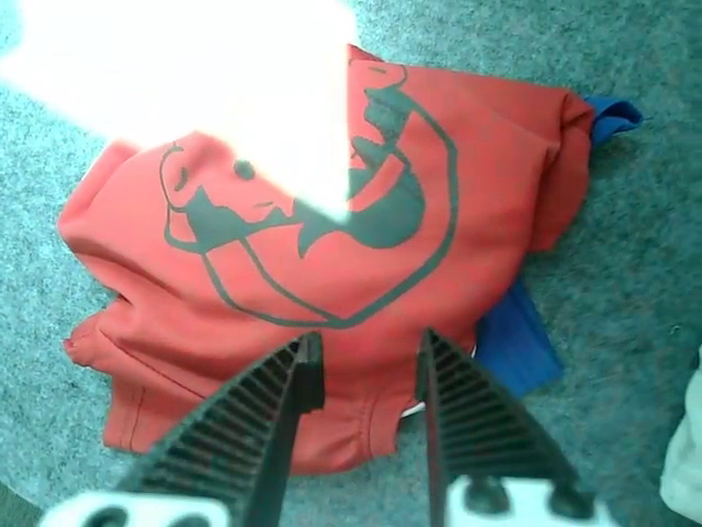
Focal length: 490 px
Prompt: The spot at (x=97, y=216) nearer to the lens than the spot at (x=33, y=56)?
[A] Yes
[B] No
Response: A

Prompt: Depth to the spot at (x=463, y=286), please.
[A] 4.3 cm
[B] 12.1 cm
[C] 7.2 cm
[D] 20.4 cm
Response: D

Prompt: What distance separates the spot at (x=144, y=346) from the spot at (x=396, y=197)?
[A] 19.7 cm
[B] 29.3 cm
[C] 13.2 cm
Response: C

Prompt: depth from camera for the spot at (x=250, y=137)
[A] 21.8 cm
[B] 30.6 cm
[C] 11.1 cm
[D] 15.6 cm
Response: A

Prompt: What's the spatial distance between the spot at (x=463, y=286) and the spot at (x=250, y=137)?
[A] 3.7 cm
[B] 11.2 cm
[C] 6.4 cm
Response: B

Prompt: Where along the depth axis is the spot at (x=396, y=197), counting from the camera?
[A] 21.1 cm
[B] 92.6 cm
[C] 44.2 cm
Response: A

